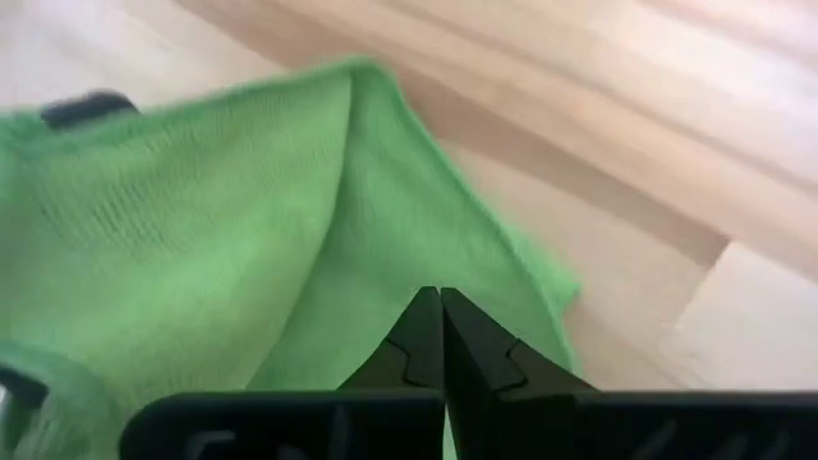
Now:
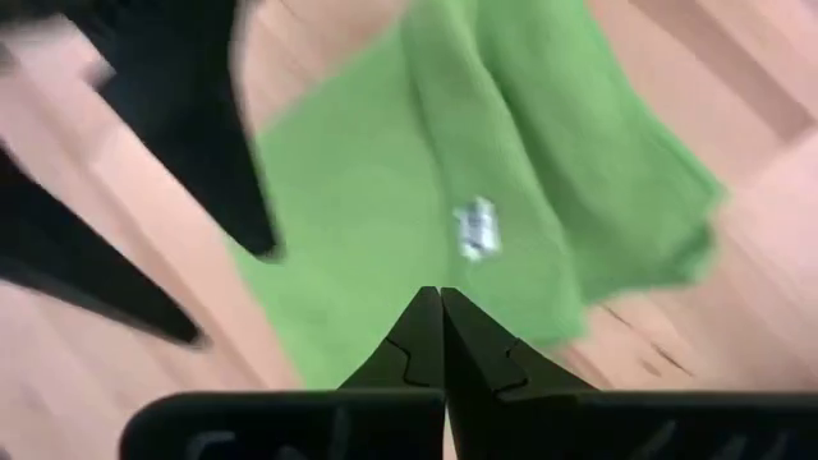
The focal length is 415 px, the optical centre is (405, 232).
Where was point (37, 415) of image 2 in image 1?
out of view
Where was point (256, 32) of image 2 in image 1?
hidden
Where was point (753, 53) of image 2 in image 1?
[627, 179]
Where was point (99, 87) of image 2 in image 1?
moved
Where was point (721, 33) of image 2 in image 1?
[587, 167]
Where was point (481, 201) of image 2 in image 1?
hidden
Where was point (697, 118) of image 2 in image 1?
[595, 257]
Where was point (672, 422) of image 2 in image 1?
on the gripper
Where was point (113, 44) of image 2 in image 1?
moved
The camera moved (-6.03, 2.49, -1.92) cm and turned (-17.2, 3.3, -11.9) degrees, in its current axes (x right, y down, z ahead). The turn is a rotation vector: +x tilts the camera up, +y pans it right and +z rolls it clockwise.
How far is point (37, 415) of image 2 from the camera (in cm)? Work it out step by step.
Same point in image 1: out of view, so can't triangulate
Depth ≈ 27.5 cm
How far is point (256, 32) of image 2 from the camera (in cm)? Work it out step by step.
Same point in image 1: hidden, so can't triangulate
Depth ≈ 21.2 cm
